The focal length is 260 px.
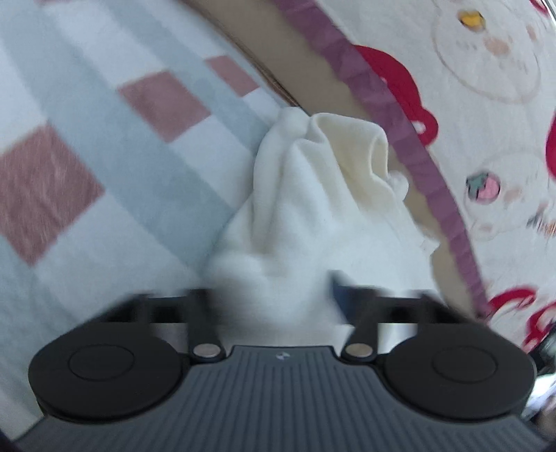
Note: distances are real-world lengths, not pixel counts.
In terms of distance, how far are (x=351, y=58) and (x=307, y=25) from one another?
0.084 meters

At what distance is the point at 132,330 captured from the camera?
65 millimetres

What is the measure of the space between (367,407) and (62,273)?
5.15 inches

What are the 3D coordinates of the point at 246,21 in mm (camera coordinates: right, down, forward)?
(-53, -328, 323)

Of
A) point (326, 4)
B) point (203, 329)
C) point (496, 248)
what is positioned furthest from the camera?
point (496, 248)

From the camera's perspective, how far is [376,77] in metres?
0.323

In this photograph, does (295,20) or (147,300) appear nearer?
(147,300)

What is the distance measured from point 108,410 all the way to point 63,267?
0.088m

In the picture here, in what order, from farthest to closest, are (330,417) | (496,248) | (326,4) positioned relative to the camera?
(496,248) → (326,4) → (330,417)

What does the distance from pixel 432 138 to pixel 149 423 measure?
44.5cm

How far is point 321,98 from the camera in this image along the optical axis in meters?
0.368

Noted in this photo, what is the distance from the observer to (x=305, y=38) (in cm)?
31.9

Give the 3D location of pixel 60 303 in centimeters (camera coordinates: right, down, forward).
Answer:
(-10.0, 3.6, 8.4)

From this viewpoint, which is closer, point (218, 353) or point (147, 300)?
point (218, 353)

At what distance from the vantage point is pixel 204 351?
62mm

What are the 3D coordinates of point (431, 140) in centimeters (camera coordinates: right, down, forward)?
(24.0, -13.5, 34.7)

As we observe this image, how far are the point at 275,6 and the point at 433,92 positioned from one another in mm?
274

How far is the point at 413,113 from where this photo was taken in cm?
33.6

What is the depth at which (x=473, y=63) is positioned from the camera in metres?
0.254

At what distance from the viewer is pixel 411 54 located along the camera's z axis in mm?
285

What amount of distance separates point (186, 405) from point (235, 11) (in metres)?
0.476

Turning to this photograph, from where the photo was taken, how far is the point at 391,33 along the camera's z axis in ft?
0.905

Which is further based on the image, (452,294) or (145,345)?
(452,294)
